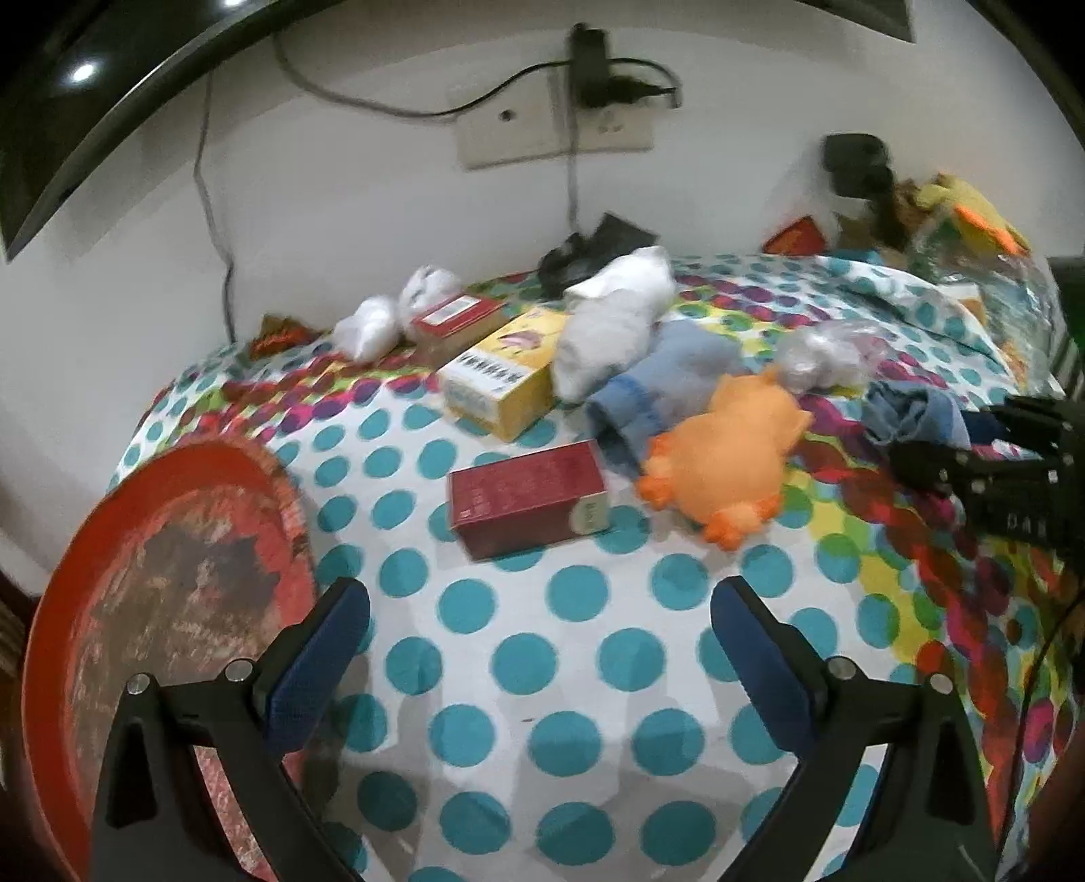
Prompt: depth of the orange toy animal
(in m) Tell me briefly.
Response: Roughly 0.141 meters.

Prompt: depth of the yellow box seen at (x=506, y=380)
(in m) Tell me briefly.
Response: Roughly 0.209 meters.

Prompt: depth of the small red box seen at (x=455, y=319)
(in m) Tell me briefly.
Response: Roughly 0.237 meters.

Prompt: depth of the dark red box seen at (x=529, y=499)
(in m) Tell me briefly.
Response: Roughly 0.157 meters.

